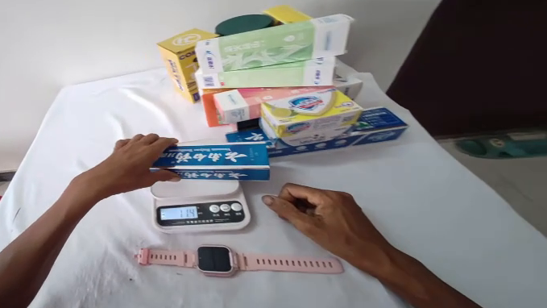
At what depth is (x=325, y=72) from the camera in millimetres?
397

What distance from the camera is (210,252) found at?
34.6 cm

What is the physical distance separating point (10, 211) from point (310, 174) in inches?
20.53

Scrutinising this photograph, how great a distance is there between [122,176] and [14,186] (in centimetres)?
35.0

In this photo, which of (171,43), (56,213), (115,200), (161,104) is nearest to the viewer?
(56,213)

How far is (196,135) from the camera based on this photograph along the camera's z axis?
491 mm

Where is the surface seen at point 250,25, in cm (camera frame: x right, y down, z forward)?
(-3.3, -32.1, 50.0)

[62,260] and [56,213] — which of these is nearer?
[56,213]

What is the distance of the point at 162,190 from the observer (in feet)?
1.222

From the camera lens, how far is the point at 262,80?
40.9 centimetres

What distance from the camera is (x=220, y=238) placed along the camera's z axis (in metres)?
0.369

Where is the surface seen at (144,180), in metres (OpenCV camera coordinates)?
(-0.151, 0.048, 0.303)

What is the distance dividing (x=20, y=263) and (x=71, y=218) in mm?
73

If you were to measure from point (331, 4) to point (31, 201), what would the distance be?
2.873 feet

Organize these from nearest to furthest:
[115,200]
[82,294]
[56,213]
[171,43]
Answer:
1. [56,213]
2. [82,294]
3. [115,200]
4. [171,43]

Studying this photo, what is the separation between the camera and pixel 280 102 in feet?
1.300

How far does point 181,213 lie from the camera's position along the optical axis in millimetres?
370

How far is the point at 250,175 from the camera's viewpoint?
0.384m

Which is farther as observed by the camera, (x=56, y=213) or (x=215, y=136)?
(x=215, y=136)

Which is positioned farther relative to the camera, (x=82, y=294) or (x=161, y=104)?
(x=161, y=104)

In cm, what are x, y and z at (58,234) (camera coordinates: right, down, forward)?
(-21.1, 12.0, 22.2)

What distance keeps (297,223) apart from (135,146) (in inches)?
8.73

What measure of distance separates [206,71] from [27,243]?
38.1 centimetres
